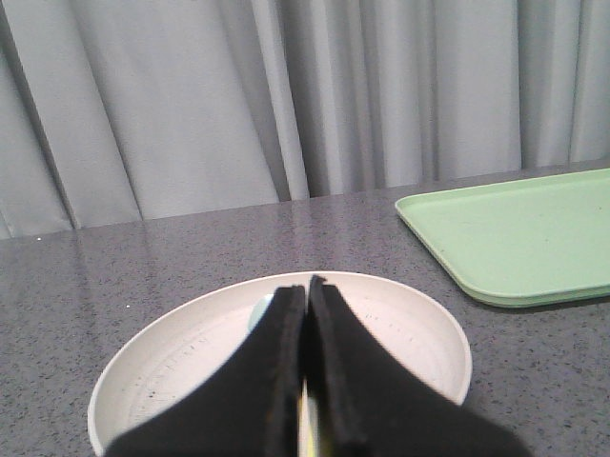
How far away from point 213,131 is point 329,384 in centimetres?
57.7

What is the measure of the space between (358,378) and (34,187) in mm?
678

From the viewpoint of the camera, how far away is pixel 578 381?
0.244 meters

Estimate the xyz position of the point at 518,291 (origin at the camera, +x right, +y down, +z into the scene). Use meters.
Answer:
(0.151, 0.060, 0.335)

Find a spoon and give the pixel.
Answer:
(258, 310)

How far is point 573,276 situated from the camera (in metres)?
0.344

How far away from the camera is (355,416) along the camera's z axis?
2.48 inches

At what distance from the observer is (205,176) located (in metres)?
0.645

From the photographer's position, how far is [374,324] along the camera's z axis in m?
0.314

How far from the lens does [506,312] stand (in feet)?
1.038

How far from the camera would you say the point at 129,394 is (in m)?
0.261

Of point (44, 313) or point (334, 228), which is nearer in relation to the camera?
point (44, 313)

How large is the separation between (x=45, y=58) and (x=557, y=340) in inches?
23.92

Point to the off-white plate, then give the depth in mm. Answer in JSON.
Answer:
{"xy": [410, 325], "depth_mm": 296}

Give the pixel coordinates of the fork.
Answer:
(310, 429)

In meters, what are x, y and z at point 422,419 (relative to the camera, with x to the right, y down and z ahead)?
(0.016, 0.028, 0.063)

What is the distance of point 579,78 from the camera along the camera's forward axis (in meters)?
0.632

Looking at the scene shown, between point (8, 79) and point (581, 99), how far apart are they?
74.7 cm

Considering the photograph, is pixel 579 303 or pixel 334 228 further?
pixel 334 228

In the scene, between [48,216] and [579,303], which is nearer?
[579,303]
